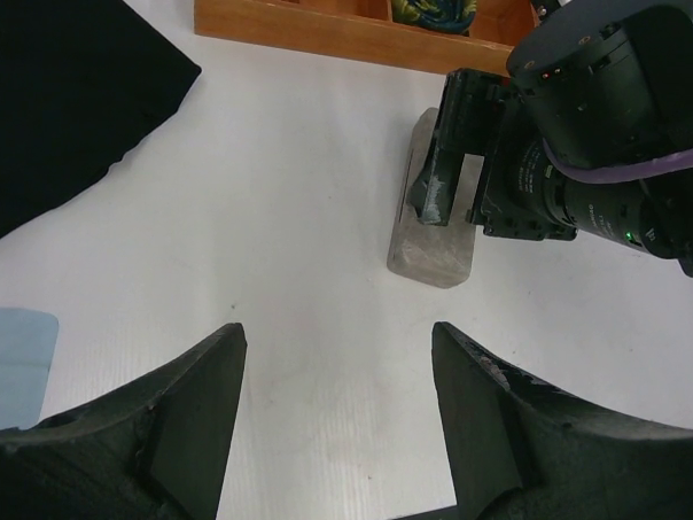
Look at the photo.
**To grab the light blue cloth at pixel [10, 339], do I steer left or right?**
left

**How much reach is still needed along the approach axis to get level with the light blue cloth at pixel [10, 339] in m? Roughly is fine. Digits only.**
0.08

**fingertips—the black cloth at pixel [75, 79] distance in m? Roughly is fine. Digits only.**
0.31

